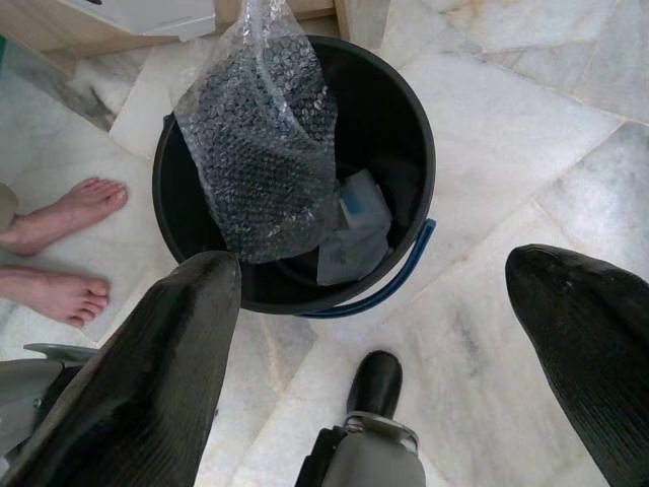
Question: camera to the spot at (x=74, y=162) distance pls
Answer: around 0.788 metres

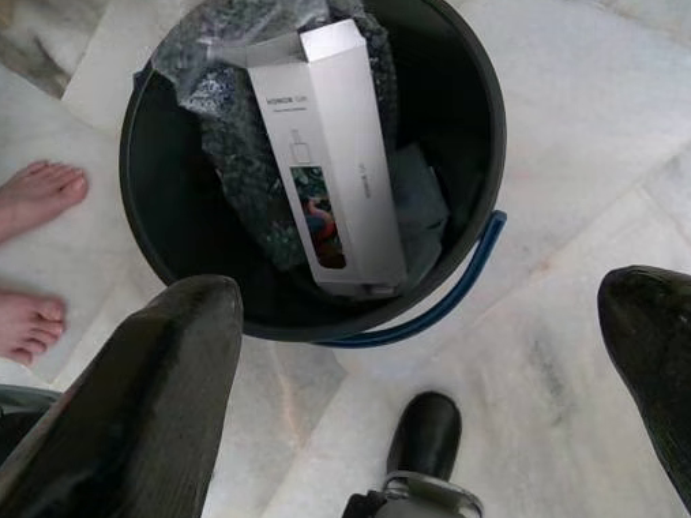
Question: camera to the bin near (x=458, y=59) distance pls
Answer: around 0.413 metres

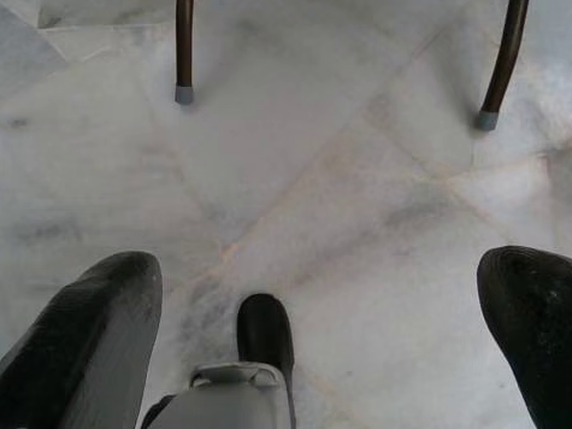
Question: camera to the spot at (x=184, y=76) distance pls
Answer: around 0.643 metres

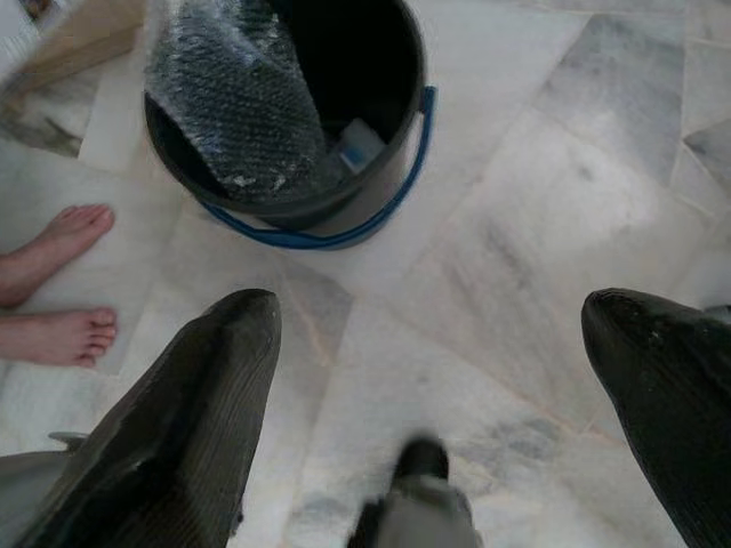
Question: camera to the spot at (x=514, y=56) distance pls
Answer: around 0.718 metres

